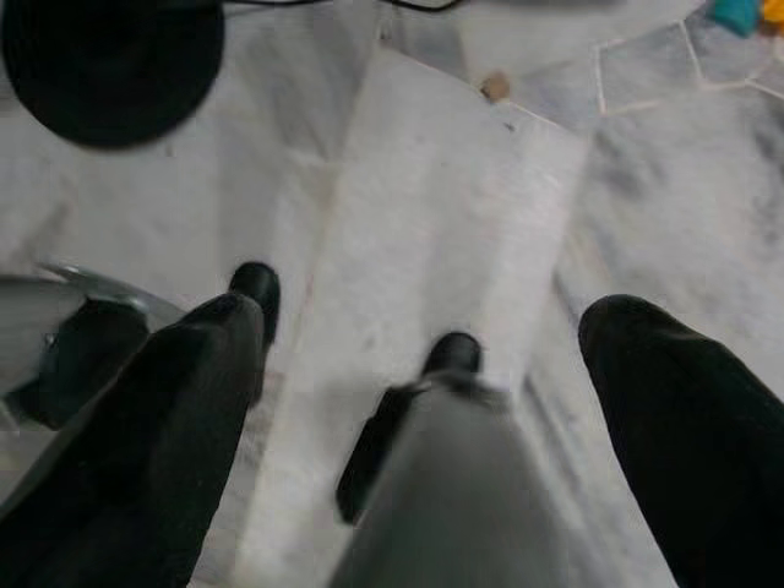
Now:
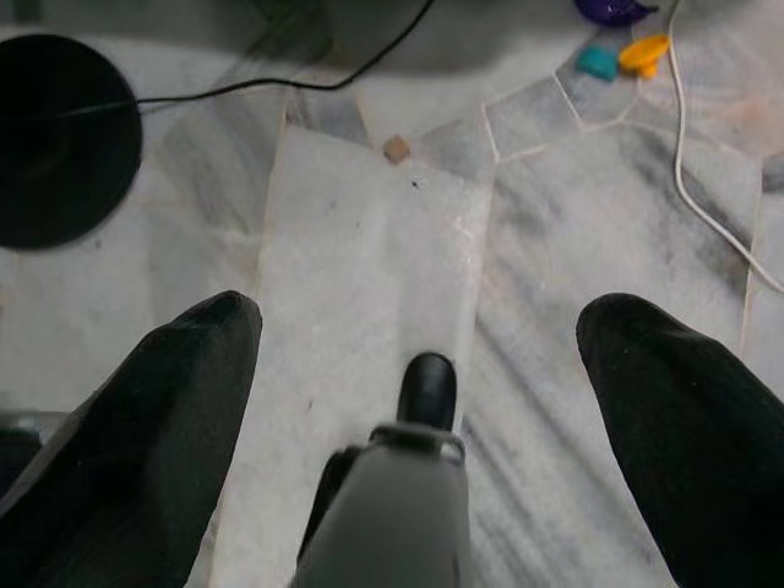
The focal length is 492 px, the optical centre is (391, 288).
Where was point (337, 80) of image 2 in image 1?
[439, 2]
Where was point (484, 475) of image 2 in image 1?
[538, 436]
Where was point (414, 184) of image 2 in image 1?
[509, 127]
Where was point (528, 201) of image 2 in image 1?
[628, 160]
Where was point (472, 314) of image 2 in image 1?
[550, 271]
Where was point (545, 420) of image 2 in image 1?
hidden
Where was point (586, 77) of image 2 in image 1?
[717, 29]
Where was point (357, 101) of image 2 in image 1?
[458, 27]
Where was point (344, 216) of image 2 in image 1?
[430, 152]
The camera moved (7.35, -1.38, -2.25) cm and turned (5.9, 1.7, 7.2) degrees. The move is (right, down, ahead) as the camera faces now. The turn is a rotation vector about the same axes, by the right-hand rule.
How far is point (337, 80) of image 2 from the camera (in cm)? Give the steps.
Same point in image 1: (439, 2)
Lens distortion: small
With the camera's turn undone = (439, 2) rotated by (-5.9, -1.7, -7.2) degrees = (391, 64)
Disparity in x = 391 - 337 = 54 px
Pixels from centre = 391 - 391 = 0 px
Depth = (focal length · move right - pixels from centre · move ahead) / disparity = (492 · 7.35 - 0 · (-2.25)) / 54 = (3616.2 - 0) / 54 = 3616.2 / 54 = 67.0 cm
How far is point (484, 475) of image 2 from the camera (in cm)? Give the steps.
Same point in image 1: (538, 436)
Lens distortion: small
With the camera's turn undone = (538, 436) rotated by (-5.9, -1.7, -7.2) degrees = (548, 472)
Disparity in x = 548 - 484 = 64 px
Pixels from centre = 548 - 391 = 157 px
Depth = (focal length · move right - pixels from centre · move ahead) / disparity = (492 · 7.35 - 157 · (-2.25)) / 64 = (3616.2 - (-353.25)) / 64 = 3969.45 / 64 = 62.0 cm
